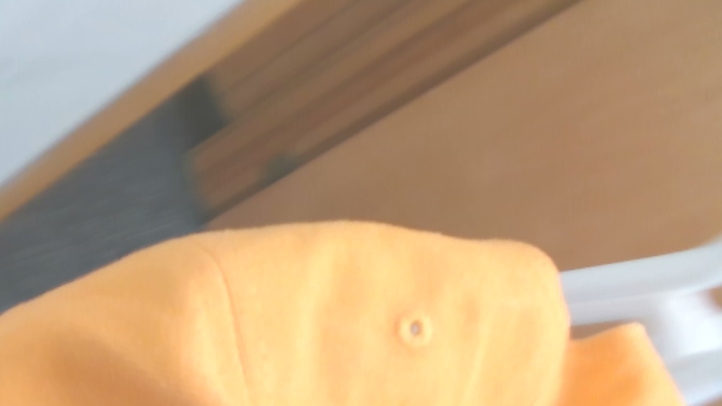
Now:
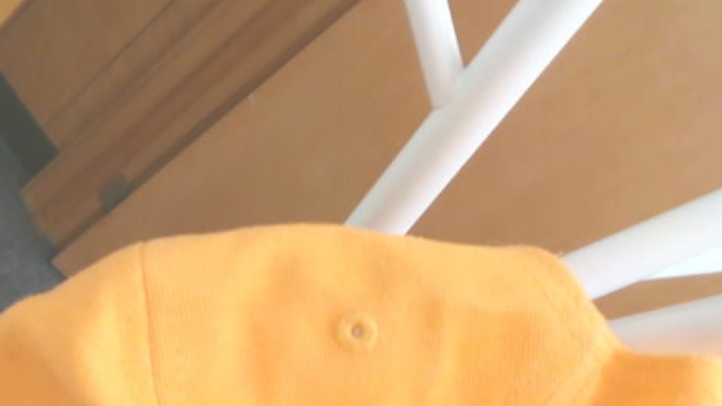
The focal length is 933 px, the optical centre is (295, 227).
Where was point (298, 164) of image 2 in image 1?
[468, 162]
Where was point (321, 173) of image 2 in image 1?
[490, 174]
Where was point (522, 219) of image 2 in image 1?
[689, 248]
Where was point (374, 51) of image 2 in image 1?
[566, 61]
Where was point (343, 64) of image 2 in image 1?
[532, 69]
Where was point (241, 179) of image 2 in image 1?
[407, 170]
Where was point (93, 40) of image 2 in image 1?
[281, 19]
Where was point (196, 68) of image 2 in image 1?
[380, 57]
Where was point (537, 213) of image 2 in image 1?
[706, 243]
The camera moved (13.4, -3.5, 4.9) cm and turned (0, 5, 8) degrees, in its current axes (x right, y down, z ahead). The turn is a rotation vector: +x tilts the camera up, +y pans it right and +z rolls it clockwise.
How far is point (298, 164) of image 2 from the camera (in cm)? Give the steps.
Match in image 1: (468, 162)
Lens distortion: small
With the camera's turn undone = (468, 162) rotated by (0, -5, -8) degrees = (375, 145)
Shift in x = 375 - 298 = 77 px
Pixels from centre = 375 - 295 = 80 px
Depth = (focal length * move right - pixels from centre * move ahead) / shift = (933 * 13.4 - 80 * 4.9) / 77 = (12502.2 - 392) / 77 = 12110.2 / 77 = 157.3 cm
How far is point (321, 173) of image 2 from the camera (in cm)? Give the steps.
Match in image 1: (490, 174)
Lens distortion: small
With the camera's turn undone = (490, 174) rotated by (0, -5, -8) degrees = (398, 154)
Shift in x = 398 - 321 = 77 px
Pixels from centre = 398 - 295 = 103 px
Depth = (focal length * move right - pixels from centre * move ahead) / shift = (933 * 13.4 - 103 * 4.9) / 77 = (12502.2 - 504.7) / 77 = 11997.5 / 77 = 155.8 cm
